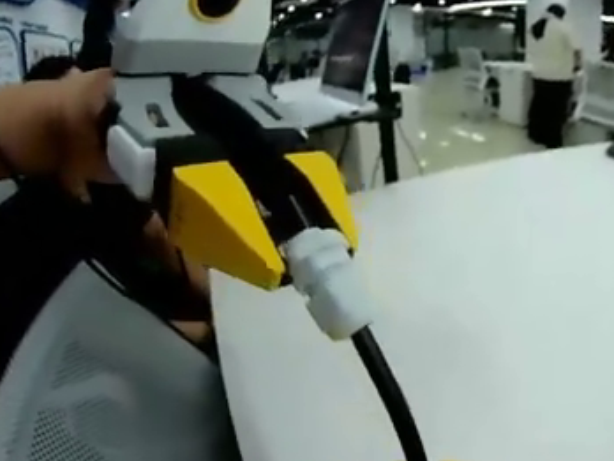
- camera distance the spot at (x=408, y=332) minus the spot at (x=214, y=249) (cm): 22.4
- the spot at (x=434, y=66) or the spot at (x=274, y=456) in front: spot at (x=274, y=456)
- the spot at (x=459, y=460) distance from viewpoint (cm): 20.9
